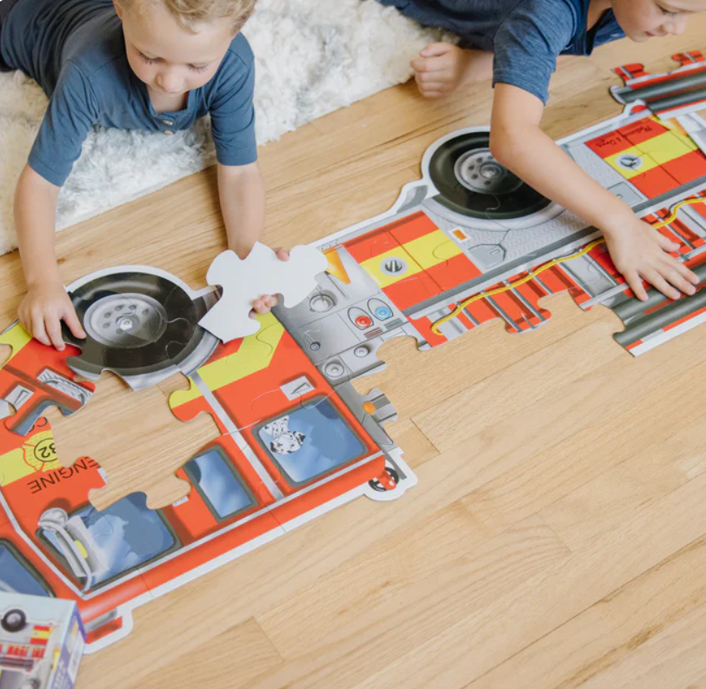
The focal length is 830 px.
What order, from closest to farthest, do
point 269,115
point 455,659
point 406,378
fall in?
point 455,659
point 406,378
point 269,115

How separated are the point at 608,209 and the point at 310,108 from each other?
0.50 metres

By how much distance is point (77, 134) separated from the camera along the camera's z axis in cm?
107

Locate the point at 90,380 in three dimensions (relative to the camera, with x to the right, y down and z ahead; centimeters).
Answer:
(-32, 4, 102)

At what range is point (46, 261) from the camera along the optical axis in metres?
1.07

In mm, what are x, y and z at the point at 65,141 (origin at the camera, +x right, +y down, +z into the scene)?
(-367, -260, 1057)

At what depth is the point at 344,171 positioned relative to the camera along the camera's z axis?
128cm

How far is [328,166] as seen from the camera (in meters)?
1.28

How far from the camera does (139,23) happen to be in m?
0.91

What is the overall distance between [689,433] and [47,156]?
0.89 meters

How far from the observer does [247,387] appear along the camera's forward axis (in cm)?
102

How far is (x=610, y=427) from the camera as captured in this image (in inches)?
41.2

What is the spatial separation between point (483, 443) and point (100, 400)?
1.55 feet

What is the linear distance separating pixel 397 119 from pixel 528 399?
0.55 metres

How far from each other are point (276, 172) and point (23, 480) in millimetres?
594

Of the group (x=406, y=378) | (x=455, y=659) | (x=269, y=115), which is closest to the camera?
(x=455, y=659)

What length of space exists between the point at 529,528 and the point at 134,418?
49 centimetres

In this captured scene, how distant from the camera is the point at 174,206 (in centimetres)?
121

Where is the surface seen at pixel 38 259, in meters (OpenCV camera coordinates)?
(-0.40, -0.11, 1.06)

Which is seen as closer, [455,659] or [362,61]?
[455,659]

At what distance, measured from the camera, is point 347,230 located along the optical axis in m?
1.20

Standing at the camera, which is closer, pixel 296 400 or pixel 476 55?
pixel 296 400

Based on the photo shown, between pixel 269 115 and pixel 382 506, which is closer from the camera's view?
pixel 382 506
